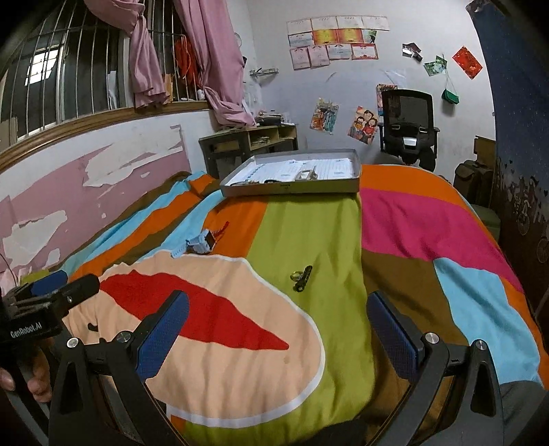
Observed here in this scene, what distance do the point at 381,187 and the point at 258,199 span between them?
301 millimetres

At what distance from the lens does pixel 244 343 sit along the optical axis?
0.24 meters

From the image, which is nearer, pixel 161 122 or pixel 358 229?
pixel 358 229

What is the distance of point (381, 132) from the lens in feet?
5.31

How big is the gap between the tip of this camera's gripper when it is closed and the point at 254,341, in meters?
0.16

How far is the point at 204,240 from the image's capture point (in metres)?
0.42

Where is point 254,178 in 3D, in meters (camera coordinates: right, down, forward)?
(-0.060, -0.151, 0.587)

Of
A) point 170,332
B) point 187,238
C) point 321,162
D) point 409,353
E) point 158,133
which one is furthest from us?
point 158,133

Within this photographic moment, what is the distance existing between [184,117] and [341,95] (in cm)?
162.7

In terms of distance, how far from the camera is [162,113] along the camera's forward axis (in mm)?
1017

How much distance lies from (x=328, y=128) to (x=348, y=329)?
228.7 cm

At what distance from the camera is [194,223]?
0.58 metres

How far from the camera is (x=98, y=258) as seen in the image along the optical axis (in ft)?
1.90

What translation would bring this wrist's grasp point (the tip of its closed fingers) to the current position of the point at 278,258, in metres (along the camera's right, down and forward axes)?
(0.004, 0.011, 0.252)

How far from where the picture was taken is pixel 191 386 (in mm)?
190

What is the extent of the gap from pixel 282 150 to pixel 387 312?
249.1 cm

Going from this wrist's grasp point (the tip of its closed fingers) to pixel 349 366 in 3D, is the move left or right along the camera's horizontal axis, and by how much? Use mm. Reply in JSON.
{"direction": "right", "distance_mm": 84}

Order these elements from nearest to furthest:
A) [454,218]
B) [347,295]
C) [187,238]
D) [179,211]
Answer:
[347,295], [454,218], [187,238], [179,211]

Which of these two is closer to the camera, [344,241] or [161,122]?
[344,241]

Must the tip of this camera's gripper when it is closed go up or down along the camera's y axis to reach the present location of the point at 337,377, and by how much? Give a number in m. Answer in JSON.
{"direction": "down", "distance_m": 0.128}

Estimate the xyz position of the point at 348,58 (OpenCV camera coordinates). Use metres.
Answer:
(0.771, -1.846, 1.577)

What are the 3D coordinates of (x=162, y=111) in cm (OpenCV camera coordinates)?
(-70.3, -74.3, 100.9)

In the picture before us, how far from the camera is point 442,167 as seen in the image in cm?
173.8

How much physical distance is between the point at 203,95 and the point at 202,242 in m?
1.49

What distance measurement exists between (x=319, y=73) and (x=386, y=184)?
82.45 inches

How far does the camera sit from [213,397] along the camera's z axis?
0.18m

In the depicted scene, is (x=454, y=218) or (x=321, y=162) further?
(x=321, y=162)
